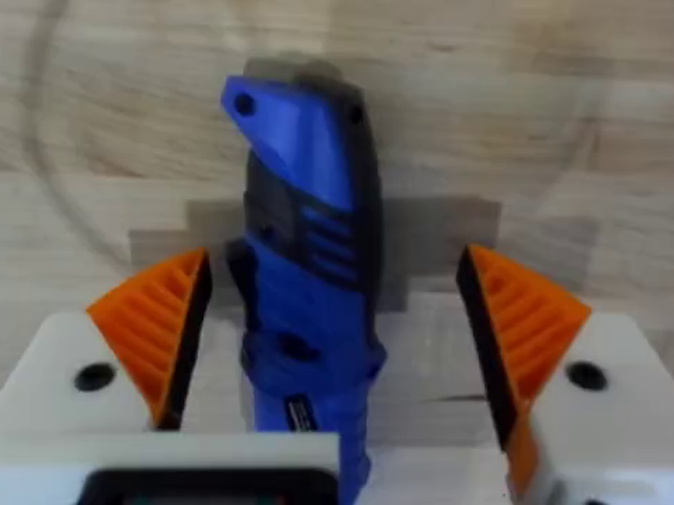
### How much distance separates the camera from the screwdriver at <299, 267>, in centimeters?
17.0 cm

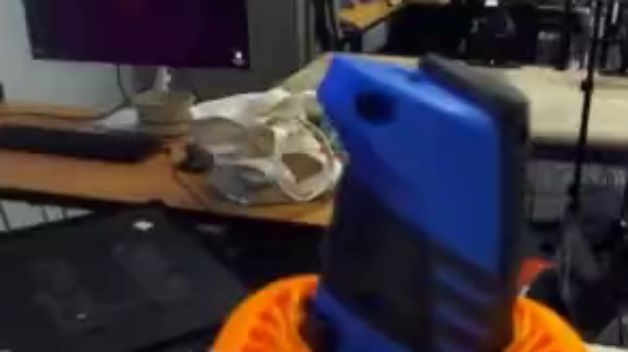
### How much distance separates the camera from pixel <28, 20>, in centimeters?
195.4 cm

